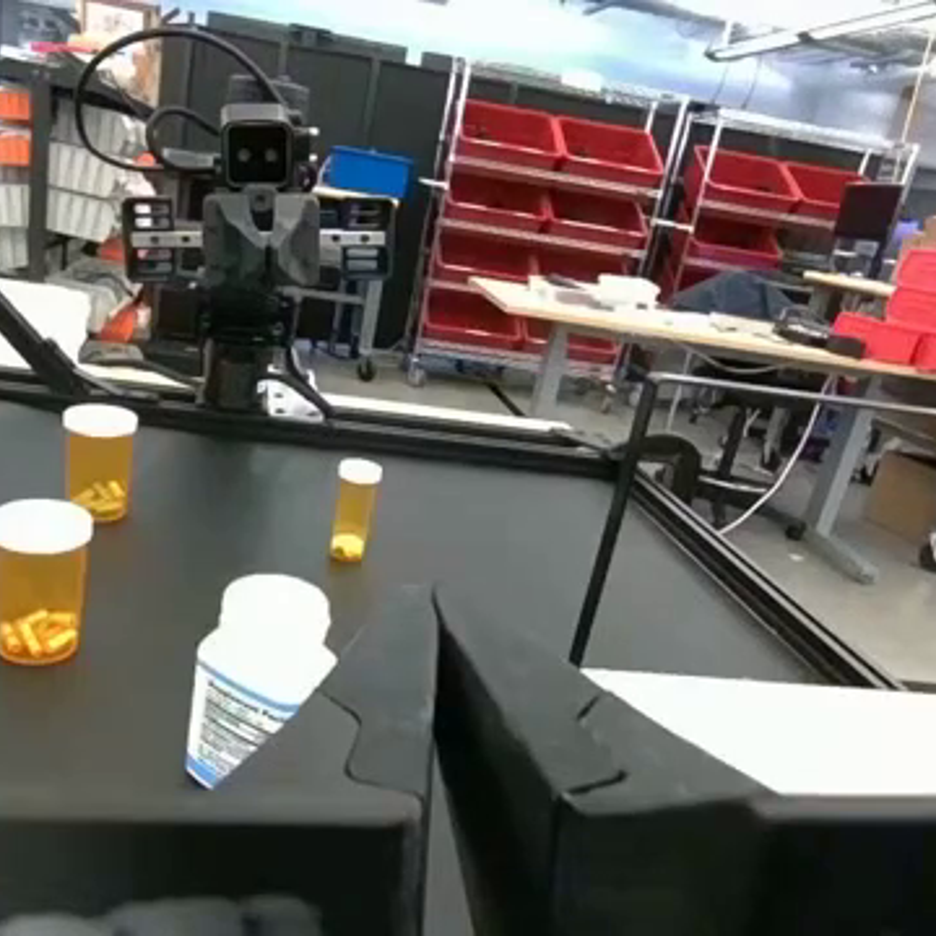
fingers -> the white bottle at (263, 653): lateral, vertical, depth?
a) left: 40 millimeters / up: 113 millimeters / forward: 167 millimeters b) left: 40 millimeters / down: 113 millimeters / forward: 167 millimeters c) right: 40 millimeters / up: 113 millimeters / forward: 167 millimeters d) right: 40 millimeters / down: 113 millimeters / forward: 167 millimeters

b

